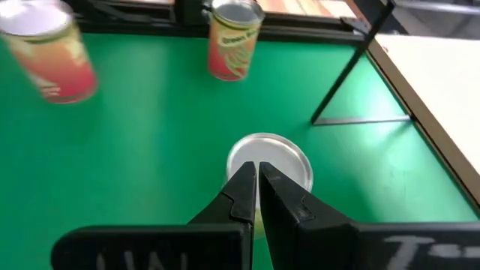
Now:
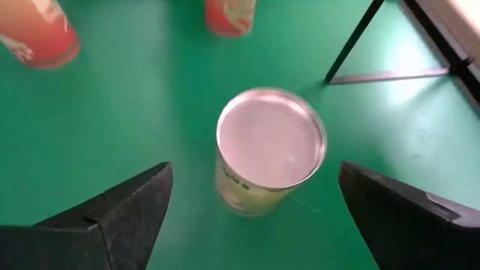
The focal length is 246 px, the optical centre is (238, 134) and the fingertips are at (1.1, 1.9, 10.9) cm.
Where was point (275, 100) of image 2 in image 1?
[274, 141]
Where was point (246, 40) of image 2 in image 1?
[242, 84]
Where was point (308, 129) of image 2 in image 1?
[298, 166]
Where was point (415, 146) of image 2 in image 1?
[387, 180]
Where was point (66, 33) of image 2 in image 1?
[89, 76]
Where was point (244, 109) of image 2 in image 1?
[250, 147]
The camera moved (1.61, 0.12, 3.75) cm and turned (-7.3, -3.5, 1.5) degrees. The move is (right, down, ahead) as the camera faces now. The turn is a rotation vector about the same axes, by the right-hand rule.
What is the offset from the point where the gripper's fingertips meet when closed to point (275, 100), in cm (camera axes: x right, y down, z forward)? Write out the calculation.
Match in image 1: (274, 141)
Lens distortion: small
Corrected for the turn = (274, 141) rotated by (7.3, 3.5, -1.5) degrees = (289, 108)
Parallax in x = 289 - 275 = 14 px
Pixels from centre = 289 - 238 = 51 px
Depth = (focal length * move right - pixels from centre * move ahead) / parallax = (246 * 1.61 - 51 * 3.75) / 14 = (396.06 - 191.25) / 14 = 204.81 / 14 = 14.6 cm
Right of the camera = (x - centre x) * depth / focal length = (275 - 238) * 14.6 / 246 = 2.2 cm
Down from the camera = (y - centre y) * depth / focal length = (100 - 134) * 14.6 / 246 = -2.0 cm
Offset = (right, down, depth) - fingertips = (2.2, -2.0, 14.6) - (1.1, 1.9, 10.9) = (1.1, -3.9, 3.7) cm
Between the fingers? no
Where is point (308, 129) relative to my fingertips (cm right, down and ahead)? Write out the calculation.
Match in image 1: (298, 166)
Lens distortion: small
Corrected for the turn = (298, 166) rotated by (7.3, 3.5, -1.5) degrees = (314, 133)
Parallax in x = 314 - 308 = 6 px, too small to triangulate
Estimated depth ≈ 13.8 cm
Right of the camera = (x - centre x) * depth / focal length = (308 - 238) * 13.8 / 246 = 3.9 cm
Down from the camera = (y - centre y) * depth / focal length = (129 - 134) * 13.8 / 246 = -0.3 cm
Offset = (right, down, depth) - fingertips = (3.9, -0.3, 13.8) - (1.1, 1.9, 10.9) = (2.8, -2.2, 2.9) cm
Between the fingers? no
